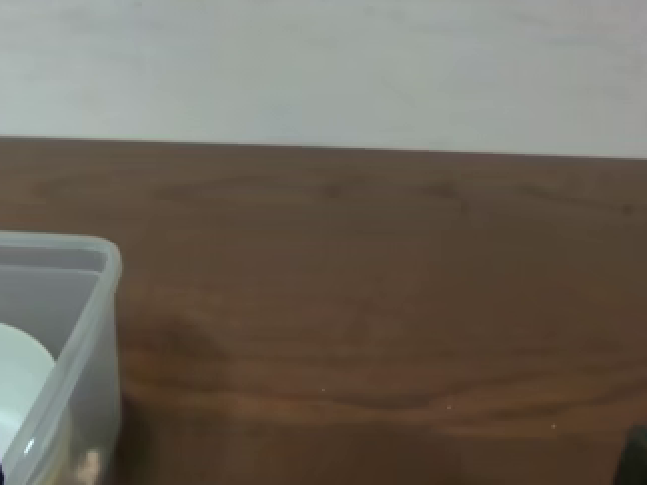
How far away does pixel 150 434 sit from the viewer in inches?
12.30

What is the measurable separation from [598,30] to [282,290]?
13.68 inches

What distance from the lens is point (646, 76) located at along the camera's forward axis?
22.03 inches

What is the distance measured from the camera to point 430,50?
1.798 feet

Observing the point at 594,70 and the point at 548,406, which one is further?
the point at 594,70

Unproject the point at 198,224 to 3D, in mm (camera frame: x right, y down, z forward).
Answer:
(-94, -13, 482)

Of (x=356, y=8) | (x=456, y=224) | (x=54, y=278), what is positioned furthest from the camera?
(x=356, y=8)

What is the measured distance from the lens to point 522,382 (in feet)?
1.164

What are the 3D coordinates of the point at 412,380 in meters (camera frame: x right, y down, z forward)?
(0.047, 0.074, 0.353)

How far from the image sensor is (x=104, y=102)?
582 mm

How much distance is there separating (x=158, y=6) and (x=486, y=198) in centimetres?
31.5

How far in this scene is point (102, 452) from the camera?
0.286 metres

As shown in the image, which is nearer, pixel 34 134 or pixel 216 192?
pixel 216 192

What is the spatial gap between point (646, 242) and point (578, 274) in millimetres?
78

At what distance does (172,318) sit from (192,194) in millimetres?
158

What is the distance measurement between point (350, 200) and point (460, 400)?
22.0 cm

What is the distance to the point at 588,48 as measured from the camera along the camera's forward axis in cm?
54.7

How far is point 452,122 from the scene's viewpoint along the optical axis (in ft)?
1.907

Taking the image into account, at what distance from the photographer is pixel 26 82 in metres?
0.576

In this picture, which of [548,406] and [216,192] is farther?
[216,192]

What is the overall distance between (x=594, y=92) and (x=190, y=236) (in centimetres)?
36.6

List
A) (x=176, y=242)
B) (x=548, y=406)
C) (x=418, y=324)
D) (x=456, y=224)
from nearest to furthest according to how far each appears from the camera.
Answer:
1. (x=548, y=406)
2. (x=418, y=324)
3. (x=176, y=242)
4. (x=456, y=224)

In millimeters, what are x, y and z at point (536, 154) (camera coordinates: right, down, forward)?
(194, -81, 602)
